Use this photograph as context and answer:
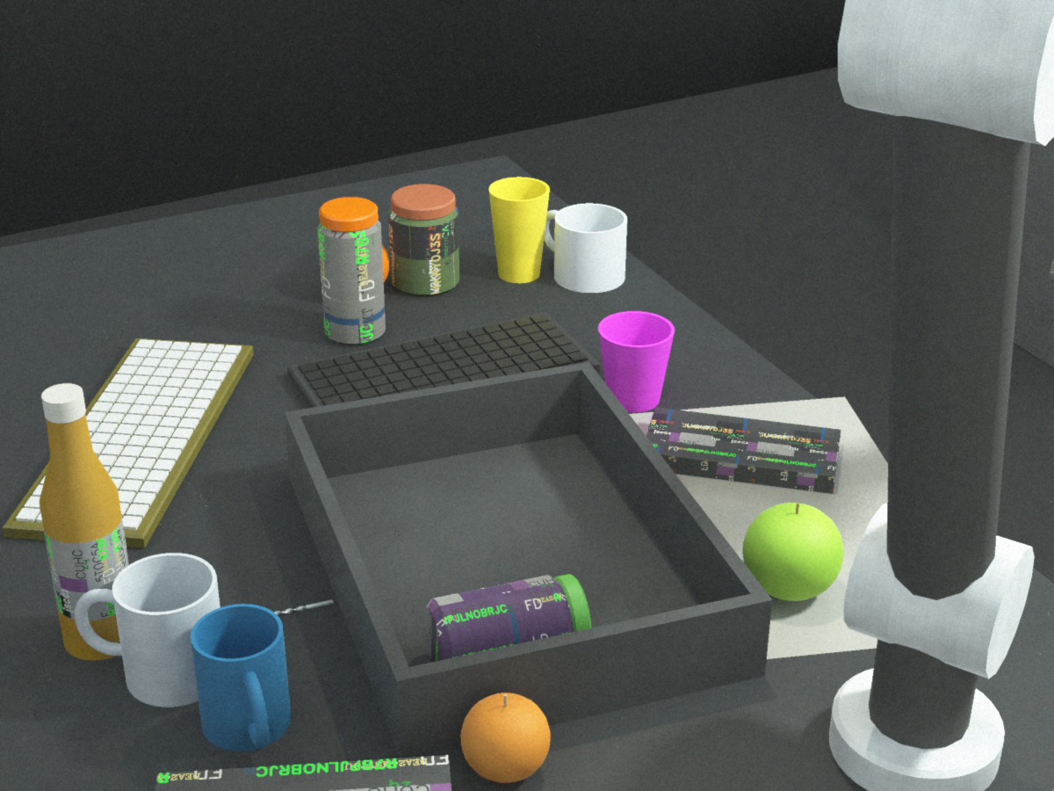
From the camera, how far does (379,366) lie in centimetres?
170.8

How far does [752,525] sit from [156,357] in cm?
68.8

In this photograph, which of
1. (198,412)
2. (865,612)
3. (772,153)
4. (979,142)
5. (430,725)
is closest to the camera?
(979,142)

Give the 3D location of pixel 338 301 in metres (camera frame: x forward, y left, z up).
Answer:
(1.749, 0.201, 0.100)

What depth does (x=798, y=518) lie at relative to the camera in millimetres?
1359

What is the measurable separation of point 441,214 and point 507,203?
77 mm

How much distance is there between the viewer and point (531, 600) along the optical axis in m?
1.28

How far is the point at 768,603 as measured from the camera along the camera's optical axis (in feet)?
4.16

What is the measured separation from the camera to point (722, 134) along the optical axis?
4.08 m

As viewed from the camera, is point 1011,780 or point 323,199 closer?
point 1011,780

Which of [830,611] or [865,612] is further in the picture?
[830,611]

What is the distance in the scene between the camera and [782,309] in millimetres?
3255

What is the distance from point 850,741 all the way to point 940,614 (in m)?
0.14

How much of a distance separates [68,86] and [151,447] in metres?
2.12

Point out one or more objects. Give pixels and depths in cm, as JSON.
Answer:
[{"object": "jar", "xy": [423, 240], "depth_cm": 184.0}]

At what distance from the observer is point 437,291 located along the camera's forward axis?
187.6cm

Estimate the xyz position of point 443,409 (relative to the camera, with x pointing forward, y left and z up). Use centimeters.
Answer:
(155.1, 7.9, -1.3)

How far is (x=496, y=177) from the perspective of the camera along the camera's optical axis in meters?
2.19
